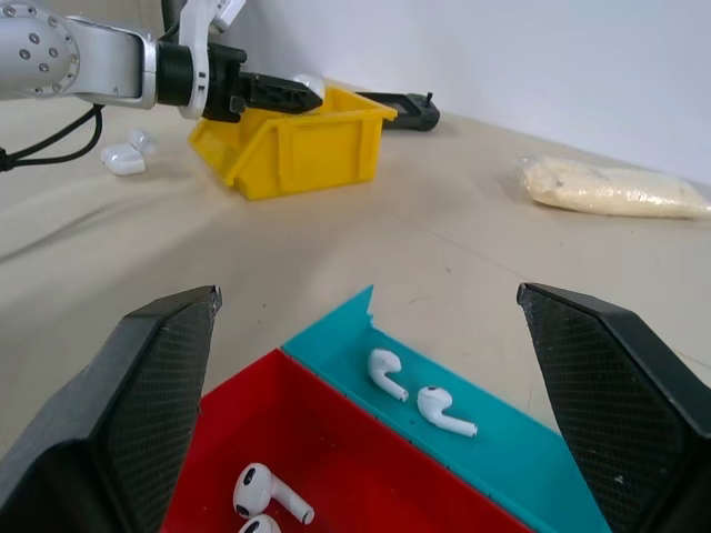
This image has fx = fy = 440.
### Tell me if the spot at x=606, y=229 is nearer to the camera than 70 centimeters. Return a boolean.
True

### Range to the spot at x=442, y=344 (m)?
0.271 meters

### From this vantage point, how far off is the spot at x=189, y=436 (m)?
0.082 meters

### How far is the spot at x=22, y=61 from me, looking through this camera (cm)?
27.3 centimeters

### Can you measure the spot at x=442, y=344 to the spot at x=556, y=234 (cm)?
21.2 centimeters

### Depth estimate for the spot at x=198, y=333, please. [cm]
8.8 centimeters

